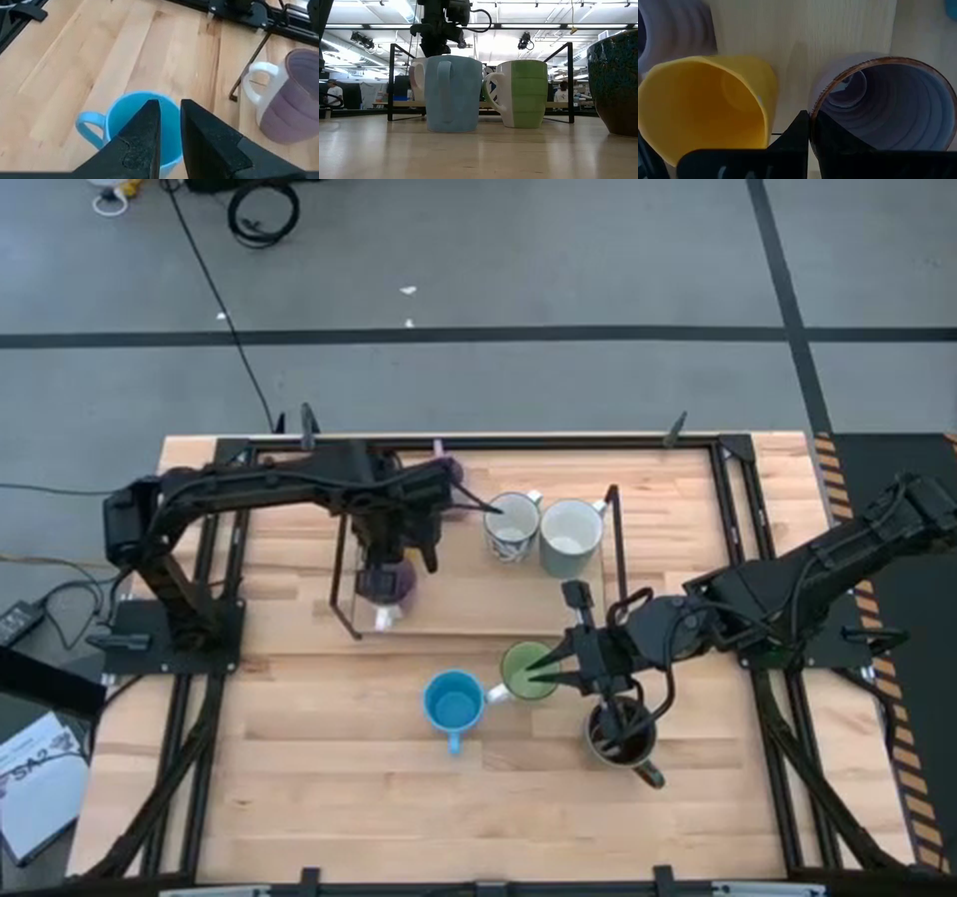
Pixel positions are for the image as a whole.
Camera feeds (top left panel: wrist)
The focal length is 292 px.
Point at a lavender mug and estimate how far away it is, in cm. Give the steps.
Location: (301, 108)
Opposite edges: (286, 56), (318, 134)
Span in the image = √((318 - 286)² + (134 - 56)²) = 84 px
Actual span ≈ 9.7 cm
Distance from the camera = focal length × actual span / span in the image = 292 × 9.7 / 84 = 33.7 cm
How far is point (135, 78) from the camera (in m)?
0.46
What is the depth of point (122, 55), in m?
0.49
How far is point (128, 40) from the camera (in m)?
0.52
